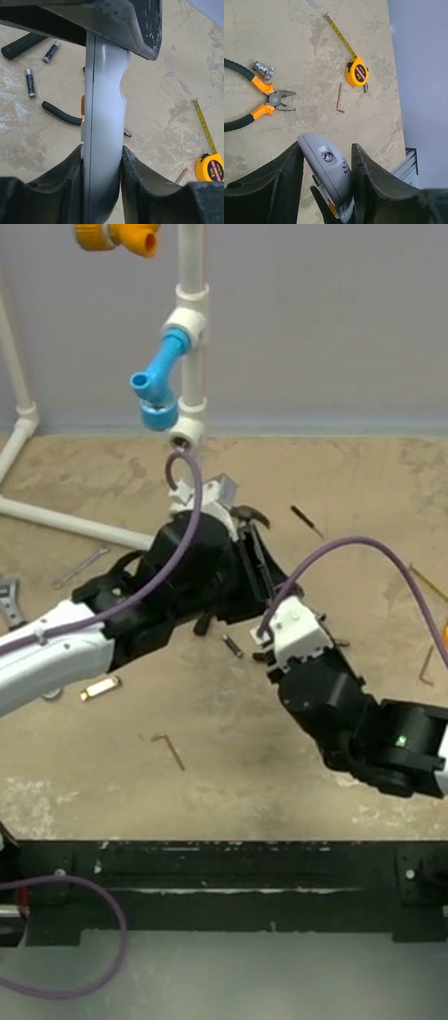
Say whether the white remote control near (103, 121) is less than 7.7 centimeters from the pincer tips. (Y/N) Y
